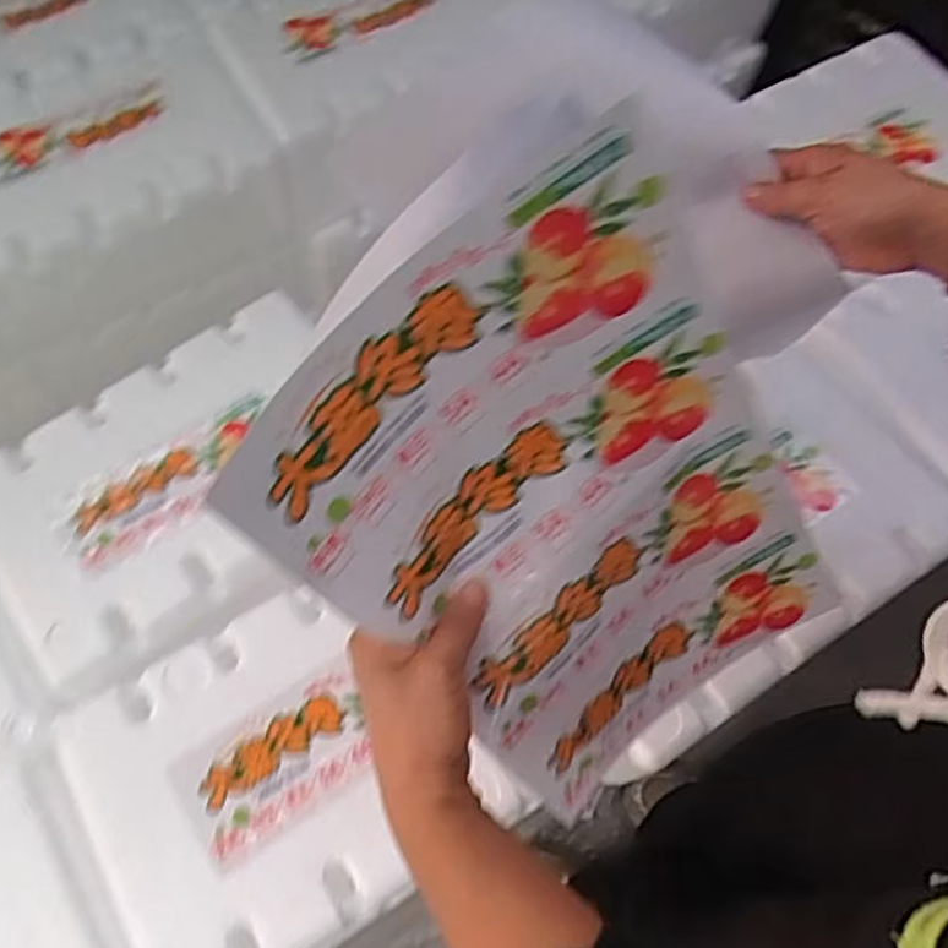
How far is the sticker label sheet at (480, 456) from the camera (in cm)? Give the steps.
Opposite edges: (215, 512), (631, 110)
Real size ≈ 31.7 cm
Size in pixels = √((631 - 215)² + (512 - 110)²) = 578 px
Focal length ≈ 780 px
Distance = focal length · real size / size in pixels = 780 · 31.7 / 578 = 42.8 cm
